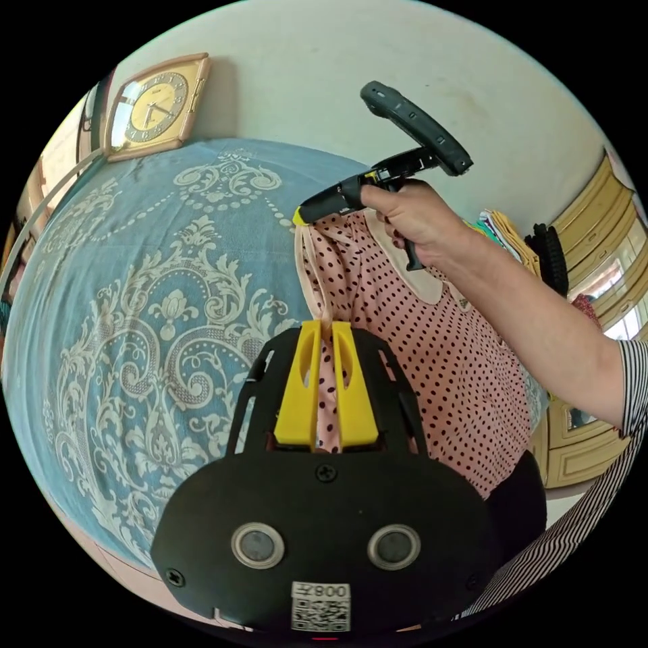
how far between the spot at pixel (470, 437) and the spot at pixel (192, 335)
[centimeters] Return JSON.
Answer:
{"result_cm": 42.9}
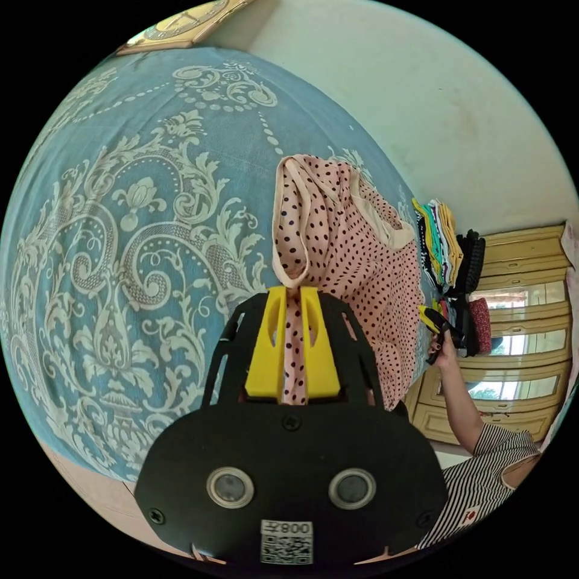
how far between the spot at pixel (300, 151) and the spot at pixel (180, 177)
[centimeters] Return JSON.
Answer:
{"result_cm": 23.5}
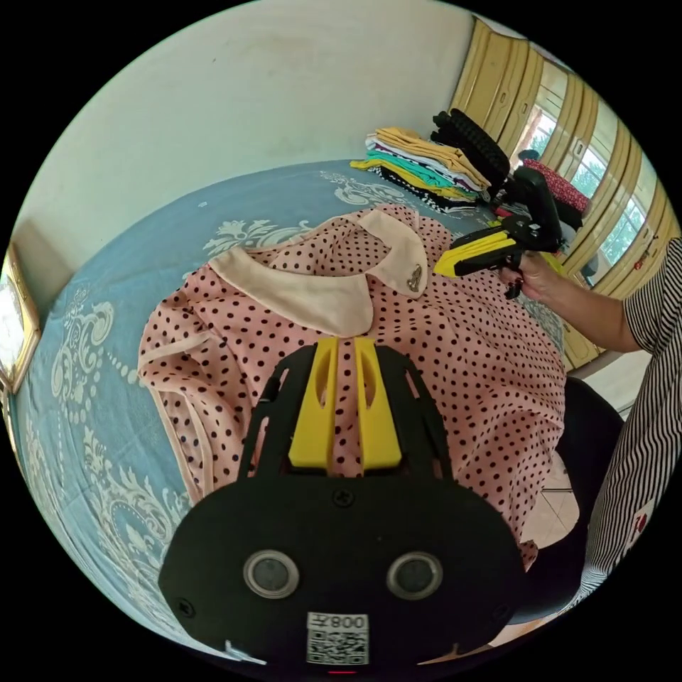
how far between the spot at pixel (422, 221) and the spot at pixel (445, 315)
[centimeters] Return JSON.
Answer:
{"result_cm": 30.0}
